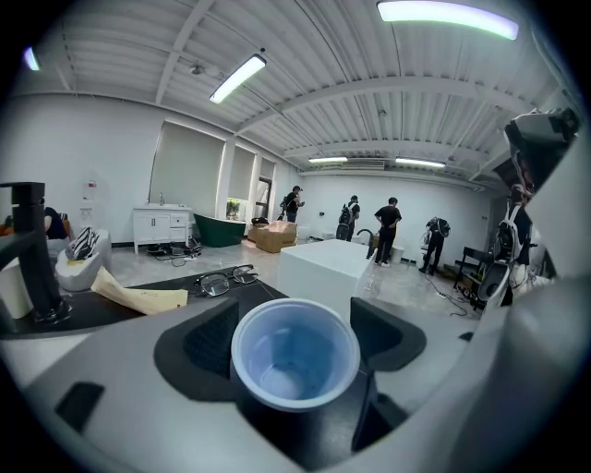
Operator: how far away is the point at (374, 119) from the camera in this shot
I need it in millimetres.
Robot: About 1960 millimetres from the camera.
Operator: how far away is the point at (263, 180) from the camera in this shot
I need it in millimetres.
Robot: About 4336 millimetres from the camera.
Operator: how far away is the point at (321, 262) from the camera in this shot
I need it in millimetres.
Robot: About 1040 millimetres from the camera.
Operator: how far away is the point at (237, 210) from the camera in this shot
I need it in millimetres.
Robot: About 3874 millimetres from the camera.
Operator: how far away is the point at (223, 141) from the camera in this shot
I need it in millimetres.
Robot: About 2893 millimetres from the camera.
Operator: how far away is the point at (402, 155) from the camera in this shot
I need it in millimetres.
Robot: About 2910 millimetres from the camera.
